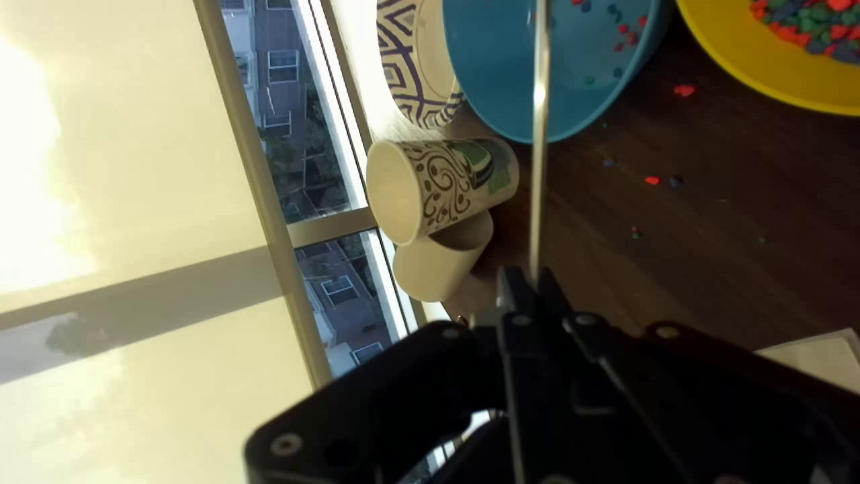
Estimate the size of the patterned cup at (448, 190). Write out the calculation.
Physical size ≈ 12.7 cm
Endpoints: (368, 193), (515, 189)
Size in pixels = √((515 - 368)² + (193 - 189)²) = 147 px
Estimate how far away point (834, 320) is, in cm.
25.9
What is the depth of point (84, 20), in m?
0.75
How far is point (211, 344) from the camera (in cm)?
77.7
